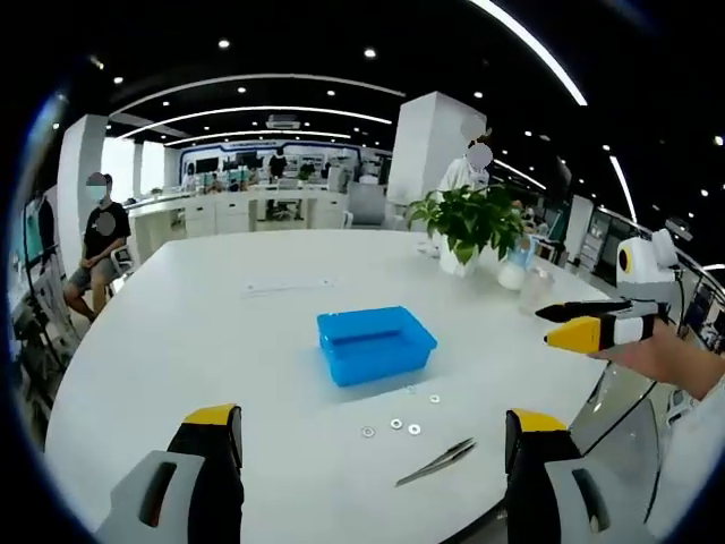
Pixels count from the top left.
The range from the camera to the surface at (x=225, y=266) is 62 cm.
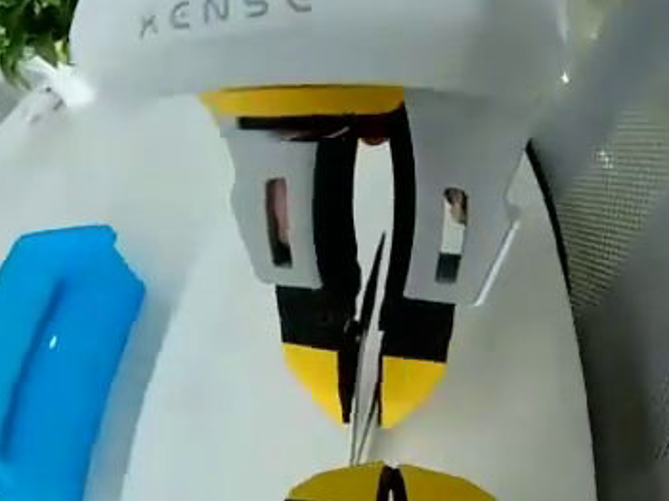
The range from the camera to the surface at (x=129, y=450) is 17 cm.
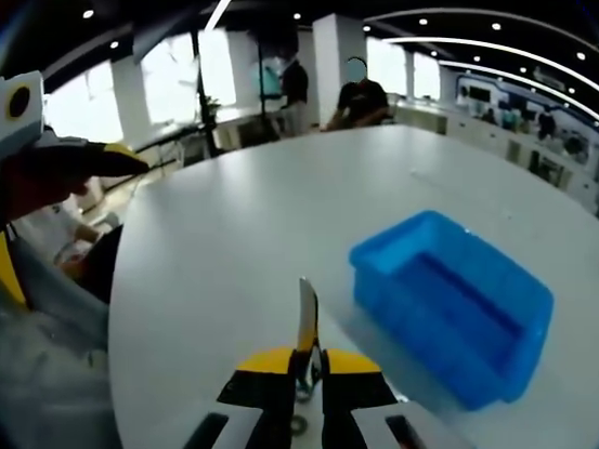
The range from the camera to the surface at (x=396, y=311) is 15 cm.
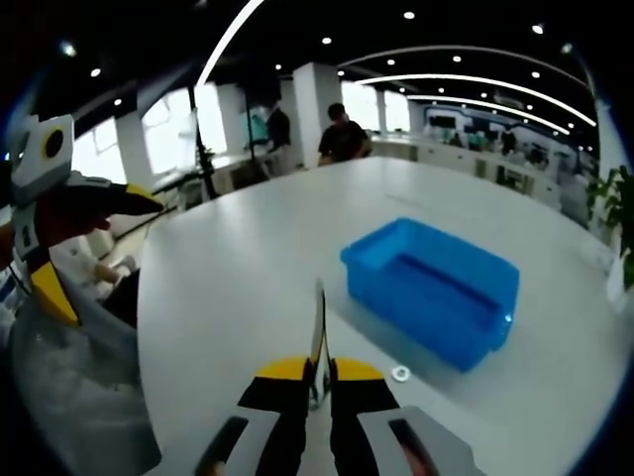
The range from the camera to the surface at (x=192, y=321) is 21 cm.
